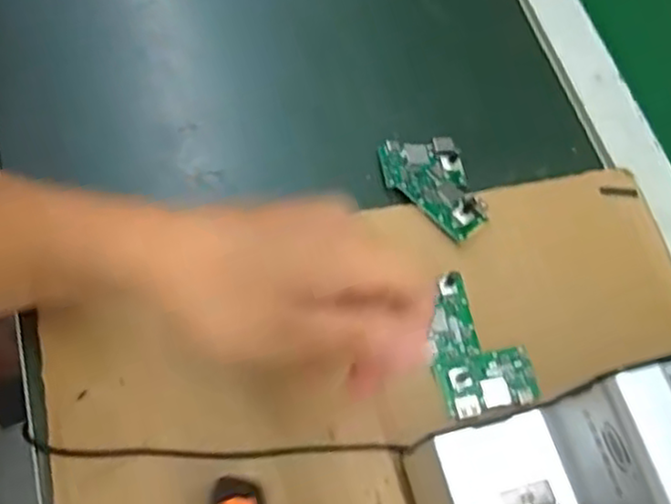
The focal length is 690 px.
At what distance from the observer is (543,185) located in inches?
18.54

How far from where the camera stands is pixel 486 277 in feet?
1.442

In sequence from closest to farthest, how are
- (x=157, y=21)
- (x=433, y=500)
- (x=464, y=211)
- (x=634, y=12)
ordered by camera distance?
(x=433, y=500), (x=464, y=211), (x=157, y=21), (x=634, y=12)

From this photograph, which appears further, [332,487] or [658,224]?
[658,224]

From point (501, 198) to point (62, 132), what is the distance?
298 millimetres

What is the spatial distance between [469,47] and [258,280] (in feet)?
1.019

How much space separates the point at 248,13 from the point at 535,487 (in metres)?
0.367

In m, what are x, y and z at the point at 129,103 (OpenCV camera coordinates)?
(-0.142, -0.102, 0.466)

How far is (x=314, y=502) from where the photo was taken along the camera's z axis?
1.222ft

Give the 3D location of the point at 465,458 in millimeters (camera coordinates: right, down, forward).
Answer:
(58, 93, 317)

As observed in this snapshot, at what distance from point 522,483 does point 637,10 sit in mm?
578

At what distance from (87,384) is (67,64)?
0.776ft

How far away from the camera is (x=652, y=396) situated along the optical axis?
26.9 centimetres

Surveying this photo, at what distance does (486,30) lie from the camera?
0.525 metres

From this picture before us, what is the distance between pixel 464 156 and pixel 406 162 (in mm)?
45

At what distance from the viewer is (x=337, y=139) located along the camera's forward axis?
0.468 m

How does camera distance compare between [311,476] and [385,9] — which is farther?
[385,9]

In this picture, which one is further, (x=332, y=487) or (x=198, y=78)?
(x=198, y=78)

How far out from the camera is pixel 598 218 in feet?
1.533

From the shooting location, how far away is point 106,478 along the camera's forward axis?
14.26 inches

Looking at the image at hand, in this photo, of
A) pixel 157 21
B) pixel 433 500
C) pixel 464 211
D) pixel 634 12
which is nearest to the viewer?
pixel 433 500

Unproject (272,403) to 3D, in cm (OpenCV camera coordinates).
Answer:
(-3.5, 8.3, 37.9)

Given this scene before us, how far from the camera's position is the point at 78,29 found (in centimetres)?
48.5
